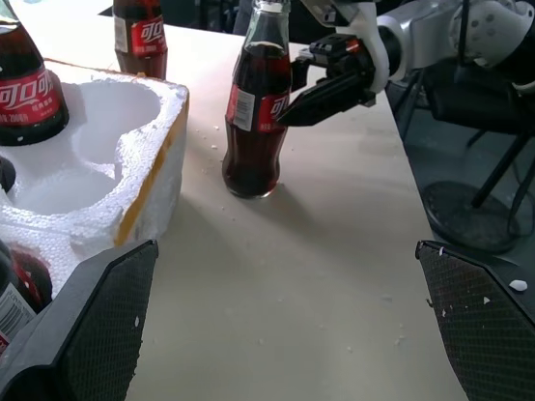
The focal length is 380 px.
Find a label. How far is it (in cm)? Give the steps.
Pixel: (26, 100)
Endpoints: (17, 79), (27, 125)
Size in pixels = √((27 - 17)² + (125 - 79)²) = 47 px
True size ≈ 3.0 cm
Depth = focal length × true size / size in pixels = 380 × 3.0 / 47 = 24.3 cm
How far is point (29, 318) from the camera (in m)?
0.152
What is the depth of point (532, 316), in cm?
6.3
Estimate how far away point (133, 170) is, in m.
0.218
